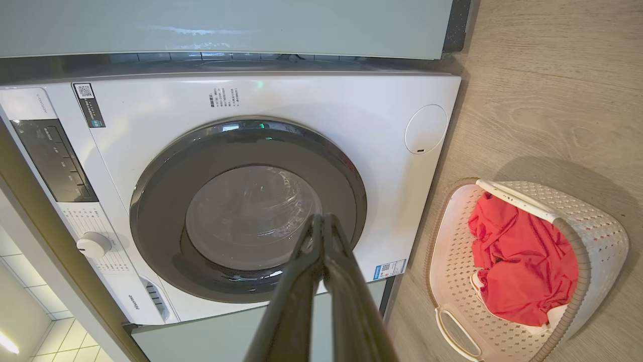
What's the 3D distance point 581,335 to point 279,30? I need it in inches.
26.8 in
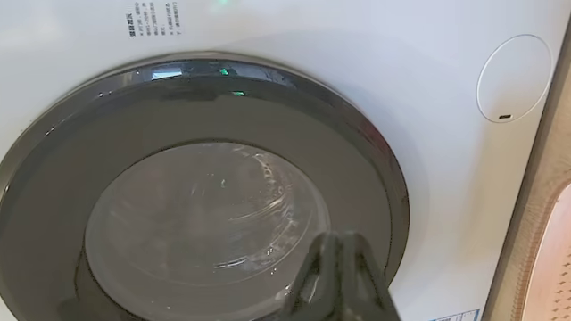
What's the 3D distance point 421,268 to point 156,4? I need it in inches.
19.9 in
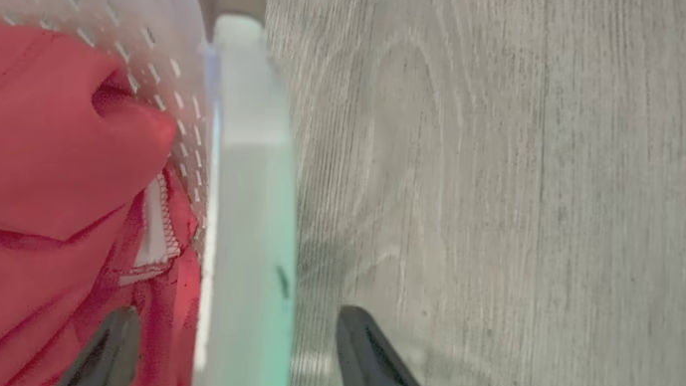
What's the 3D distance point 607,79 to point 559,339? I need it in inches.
5.3 in
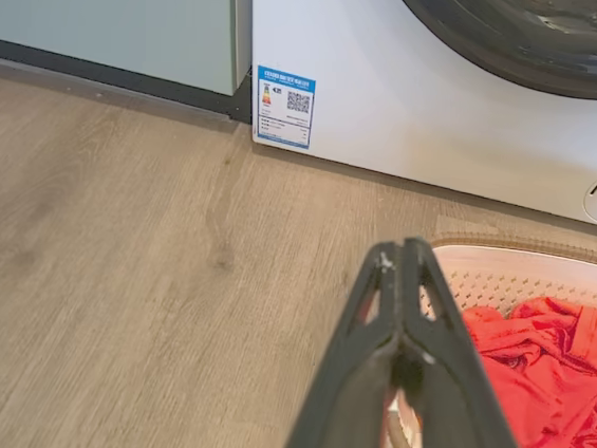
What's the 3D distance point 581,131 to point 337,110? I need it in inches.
11.2 in
